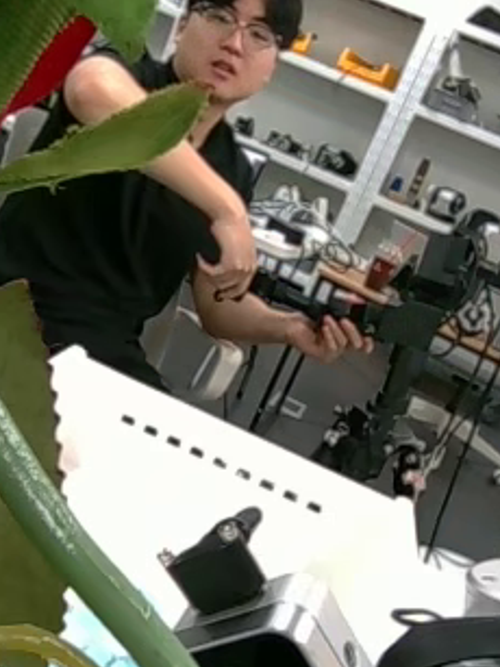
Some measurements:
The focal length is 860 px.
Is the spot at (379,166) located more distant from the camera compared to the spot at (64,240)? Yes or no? Yes.
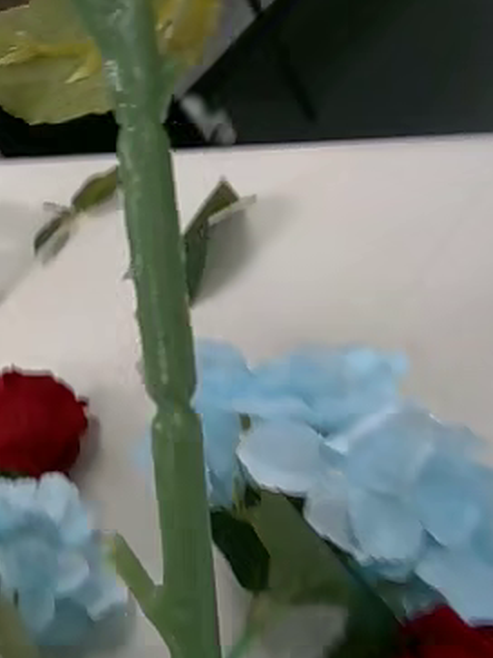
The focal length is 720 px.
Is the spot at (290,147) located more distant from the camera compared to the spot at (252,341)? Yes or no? Yes.
